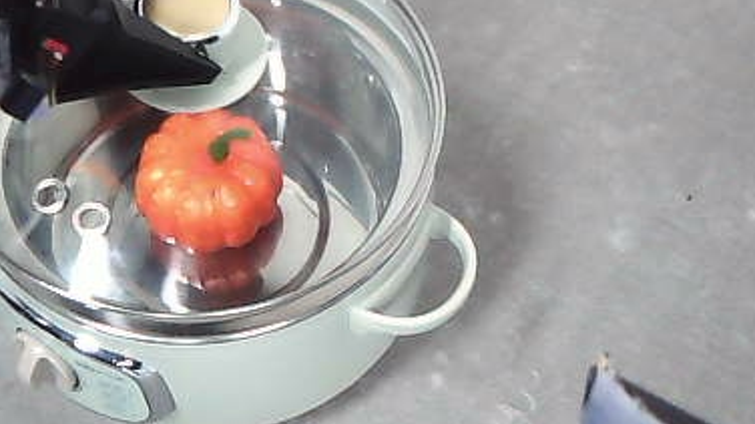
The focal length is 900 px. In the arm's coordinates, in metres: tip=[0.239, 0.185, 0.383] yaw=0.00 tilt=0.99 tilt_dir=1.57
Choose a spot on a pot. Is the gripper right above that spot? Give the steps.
Pot: at (215, 386)
Where the gripper would land: below the image
Error right in the image ≈ -0.023 m
Error up in the image ≈ 0.124 m
Image right, in the arm's axes = (cos(yaw), sin(yaw)) = (cos(0.00), sin(0.00)) = (1.000, 0.000)
Image up, in the arm's axes = (-sin(yaw), cos(yaw)) = (0.000, 1.000)
Move = error right × image right + error up × image up = -0.023 × (1.000, 0.000) + 0.124 × (0.000, 1.000) = (-0.023, 0.124) m
New position = tip + move = (0.239, 0.185) + (-0.023, 0.124) = (0.216, 0.309) m
Distance to move = √((-0.023)² + 0.124²) = 0.126 m
Lined up (within 0.02 m)? 0.126 ≥ 0.02, so no
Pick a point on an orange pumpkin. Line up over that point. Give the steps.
Orange pumpkin: at (207, 187)
Where the gripper would land: below the image
Error right in the image ≈ -0.031 m
Error up in the image ≈ 0.227 m
Image right, in the arm's axes = (cos(yaw), sin(yaw)) = (cos(0.00), sin(0.00)) = (1.000, 0.000)
Image up, in the arm's axes = (-sin(yaw), cos(yaw)) = (0.000, 1.000)
Move = error right × image right + error up × image up = -0.031 × (1.000, 0.000) + 0.227 × (0.000, 1.000) = (-0.031, 0.227) m
New position = tip + move = (0.239, 0.185) + (-0.031, 0.227) = (0.208, 0.412) m
Distance to move = √((-0.031)² + 0.227²) = 0.229 m
Lined up before the move (within 0.02 m)? 0.229 ≥ 0.02, so no
